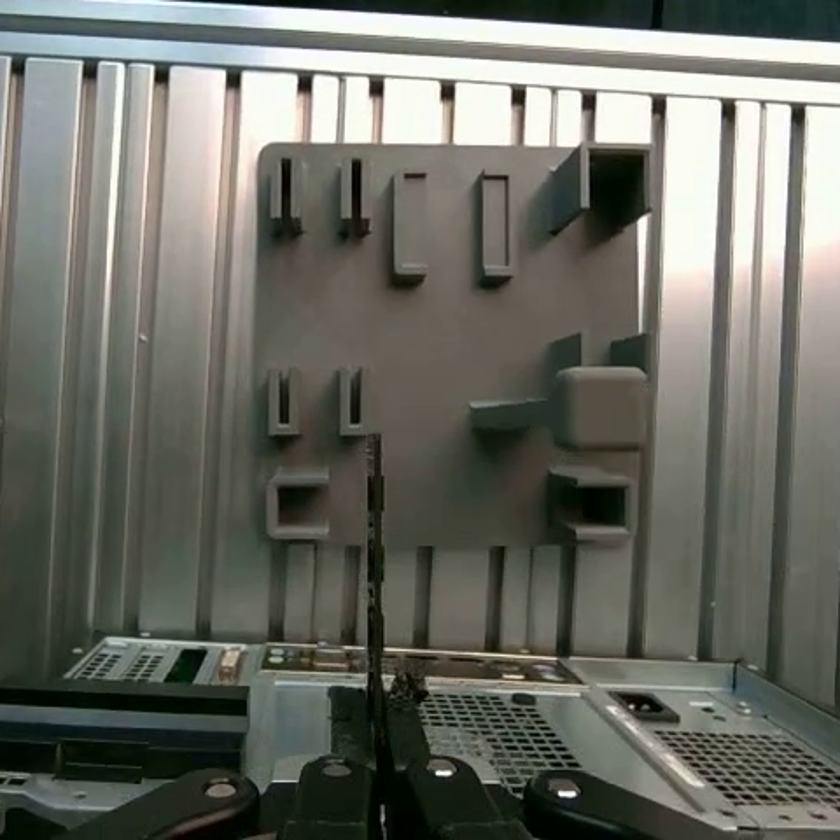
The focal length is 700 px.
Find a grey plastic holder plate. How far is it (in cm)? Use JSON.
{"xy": [413, 270], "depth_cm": 36.1}
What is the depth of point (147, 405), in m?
0.376
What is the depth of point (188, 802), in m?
0.099
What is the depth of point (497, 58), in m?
0.386
